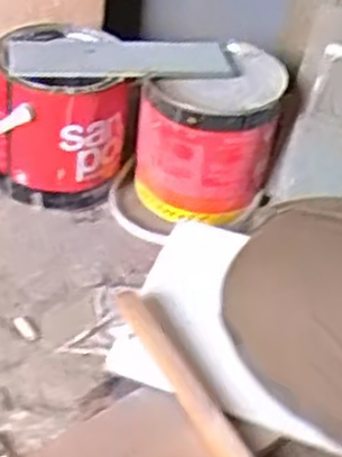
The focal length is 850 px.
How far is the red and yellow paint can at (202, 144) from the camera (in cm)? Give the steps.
Endpoints: (227, 44), (227, 224)
True span: about 20.5 cm
Span in the image = 224 - 44 = 180 px
Depth = focal length * true span / span in the image = 850 * 20.5 / 180 = 96.8 cm
